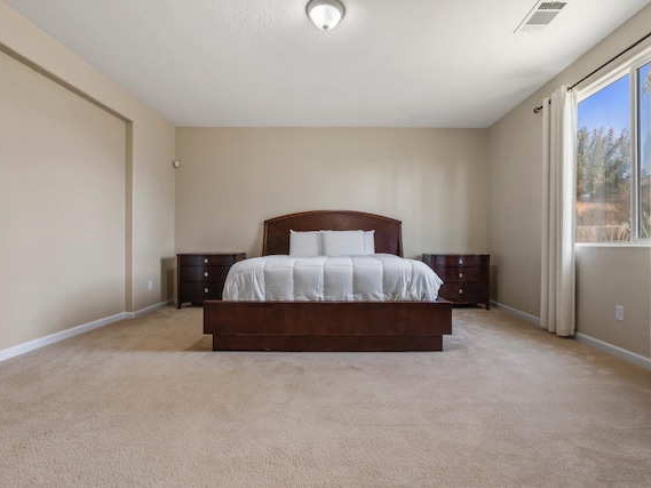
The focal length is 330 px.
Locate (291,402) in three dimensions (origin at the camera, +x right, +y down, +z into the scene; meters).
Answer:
(-0.17, 0.83, 1.75)

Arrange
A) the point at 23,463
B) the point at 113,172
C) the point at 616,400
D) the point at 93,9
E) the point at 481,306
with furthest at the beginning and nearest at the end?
the point at 481,306 > the point at 113,172 > the point at 93,9 > the point at 616,400 > the point at 23,463

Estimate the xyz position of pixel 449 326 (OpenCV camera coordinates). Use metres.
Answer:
(0.95, 0.63, 2.52)

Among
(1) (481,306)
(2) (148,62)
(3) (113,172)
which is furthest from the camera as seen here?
(1) (481,306)

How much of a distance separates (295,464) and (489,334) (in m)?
2.42

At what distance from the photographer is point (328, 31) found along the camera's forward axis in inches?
100

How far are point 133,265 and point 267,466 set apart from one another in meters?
3.33

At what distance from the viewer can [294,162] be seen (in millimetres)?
4778

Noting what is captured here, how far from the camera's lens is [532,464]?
3.97 feet

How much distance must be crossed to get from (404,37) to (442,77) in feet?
2.69

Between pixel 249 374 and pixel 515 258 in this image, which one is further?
pixel 515 258

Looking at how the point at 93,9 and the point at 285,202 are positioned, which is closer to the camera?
the point at 93,9

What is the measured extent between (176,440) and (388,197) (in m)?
3.93

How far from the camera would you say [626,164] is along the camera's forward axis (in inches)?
97.4

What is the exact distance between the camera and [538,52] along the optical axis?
2.75 meters

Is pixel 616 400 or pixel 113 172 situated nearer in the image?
pixel 616 400

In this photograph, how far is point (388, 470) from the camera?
3.95 feet

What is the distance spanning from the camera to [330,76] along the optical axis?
323 centimetres

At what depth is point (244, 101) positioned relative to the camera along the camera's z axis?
3.88 metres

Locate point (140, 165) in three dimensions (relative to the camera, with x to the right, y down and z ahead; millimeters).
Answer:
(-2160, -924, 4017)

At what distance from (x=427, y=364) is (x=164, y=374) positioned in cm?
174

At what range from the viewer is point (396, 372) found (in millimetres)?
2165

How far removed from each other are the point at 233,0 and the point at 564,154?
2.88m
